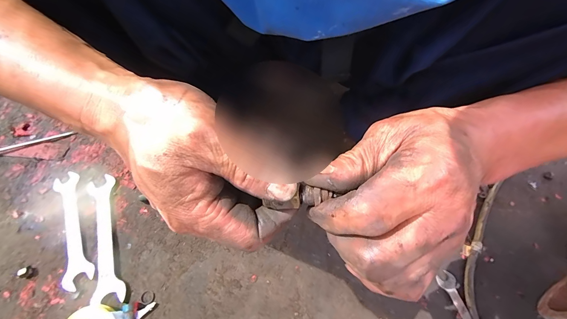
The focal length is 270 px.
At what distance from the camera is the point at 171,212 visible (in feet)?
0.452

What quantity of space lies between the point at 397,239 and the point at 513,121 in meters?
0.119

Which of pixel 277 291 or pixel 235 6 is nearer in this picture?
pixel 235 6

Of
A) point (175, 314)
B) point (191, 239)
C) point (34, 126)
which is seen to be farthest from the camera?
point (34, 126)

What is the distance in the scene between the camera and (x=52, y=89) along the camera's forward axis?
0.148 metres

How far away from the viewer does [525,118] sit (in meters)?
0.174

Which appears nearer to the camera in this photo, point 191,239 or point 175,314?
point 175,314

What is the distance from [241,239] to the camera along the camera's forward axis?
14.7 centimetres

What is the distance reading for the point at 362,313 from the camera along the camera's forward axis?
15.55 inches

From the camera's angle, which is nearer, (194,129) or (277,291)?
(194,129)

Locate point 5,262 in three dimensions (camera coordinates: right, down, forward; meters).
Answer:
(-0.433, 0.160, 0.424)

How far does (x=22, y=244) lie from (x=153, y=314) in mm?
254

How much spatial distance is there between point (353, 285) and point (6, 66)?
440 mm

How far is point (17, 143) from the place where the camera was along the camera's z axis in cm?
53.4

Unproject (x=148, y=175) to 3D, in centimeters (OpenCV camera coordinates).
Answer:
(-6.5, 0.8, 13.1)

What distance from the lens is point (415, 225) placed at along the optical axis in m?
0.131

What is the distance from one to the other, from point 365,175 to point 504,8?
0.451ft

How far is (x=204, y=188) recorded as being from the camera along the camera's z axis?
0.139 m

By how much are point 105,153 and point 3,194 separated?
6.88 inches

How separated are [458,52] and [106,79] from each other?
24.3 centimetres

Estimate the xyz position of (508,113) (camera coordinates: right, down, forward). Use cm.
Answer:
(14.5, -2.9, 17.5)

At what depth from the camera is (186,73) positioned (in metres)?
0.314

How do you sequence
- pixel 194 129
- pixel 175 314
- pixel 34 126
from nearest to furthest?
1. pixel 194 129
2. pixel 175 314
3. pixel 34 126
